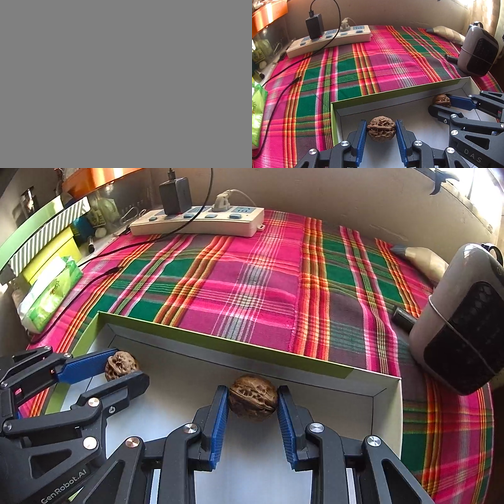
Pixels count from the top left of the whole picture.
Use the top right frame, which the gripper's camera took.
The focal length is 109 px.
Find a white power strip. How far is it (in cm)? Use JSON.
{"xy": [341, 39], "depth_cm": 23.9}
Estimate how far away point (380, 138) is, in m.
0.101
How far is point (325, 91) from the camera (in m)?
0.161
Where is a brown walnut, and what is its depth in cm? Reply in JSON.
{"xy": [381, 127], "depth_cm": 10.1}
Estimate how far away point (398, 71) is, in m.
0.198
